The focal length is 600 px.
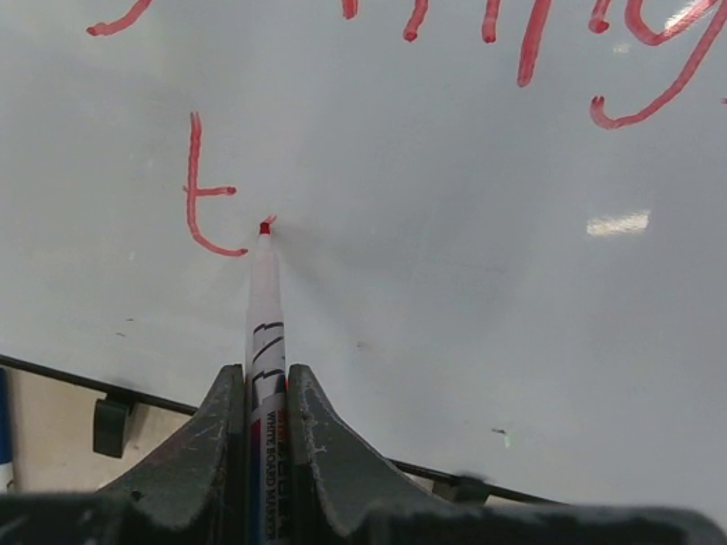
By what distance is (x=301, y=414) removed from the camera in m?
0.103

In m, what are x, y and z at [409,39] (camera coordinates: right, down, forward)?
(0.010, -0.056, 0.148)

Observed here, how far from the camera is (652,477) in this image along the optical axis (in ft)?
0.797

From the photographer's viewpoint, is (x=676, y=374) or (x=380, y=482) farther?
(x=676, y=374)

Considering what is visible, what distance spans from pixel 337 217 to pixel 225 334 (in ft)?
0.220

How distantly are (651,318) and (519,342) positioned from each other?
1.54 inches

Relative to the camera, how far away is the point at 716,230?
174 mm

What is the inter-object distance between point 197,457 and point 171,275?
0.127 m

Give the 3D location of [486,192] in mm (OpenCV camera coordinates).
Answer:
(33, -22, 172)

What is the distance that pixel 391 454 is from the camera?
0.818 feet

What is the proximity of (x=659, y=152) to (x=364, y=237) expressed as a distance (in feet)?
0.262

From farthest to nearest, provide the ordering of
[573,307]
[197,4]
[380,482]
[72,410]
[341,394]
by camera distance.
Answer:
[72,410] → [341,394] → [573,307] → [197,4] → [380,482]

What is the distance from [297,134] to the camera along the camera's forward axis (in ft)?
0.540

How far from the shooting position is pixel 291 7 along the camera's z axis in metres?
0.145

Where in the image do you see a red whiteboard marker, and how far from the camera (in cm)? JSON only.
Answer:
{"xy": [263, 305], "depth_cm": 15.7}

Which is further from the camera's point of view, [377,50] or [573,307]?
[573,307]

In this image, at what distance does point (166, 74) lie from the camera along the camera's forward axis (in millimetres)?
156

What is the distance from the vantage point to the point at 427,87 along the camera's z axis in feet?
0.508
